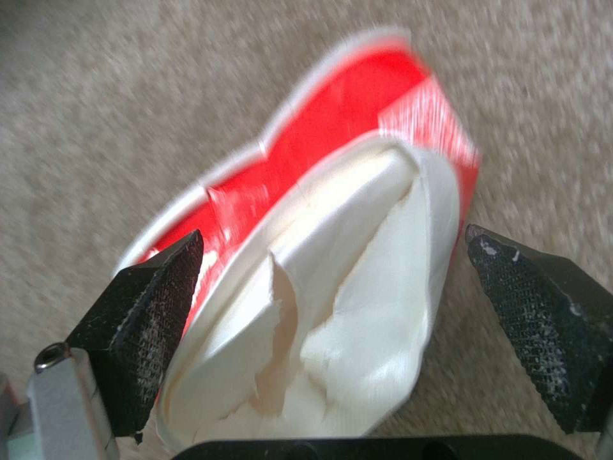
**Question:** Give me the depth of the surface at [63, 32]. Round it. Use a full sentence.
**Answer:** The distance between the lens and the surface at [63, 32] is 25 centimetres.

